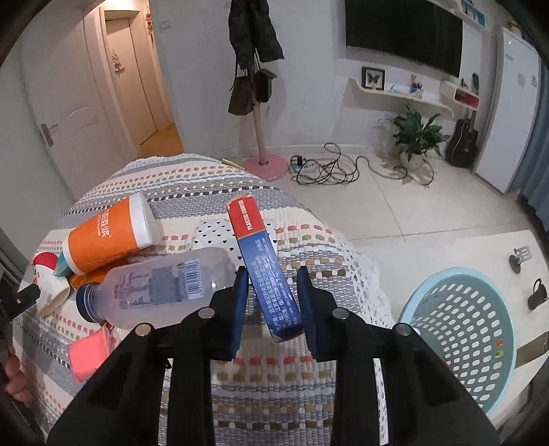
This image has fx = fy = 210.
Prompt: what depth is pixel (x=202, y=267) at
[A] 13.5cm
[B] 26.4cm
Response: A

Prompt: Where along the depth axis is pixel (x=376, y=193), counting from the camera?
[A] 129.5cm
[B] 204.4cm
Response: A

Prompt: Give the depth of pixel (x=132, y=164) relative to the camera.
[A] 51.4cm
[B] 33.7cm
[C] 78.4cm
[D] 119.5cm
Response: B

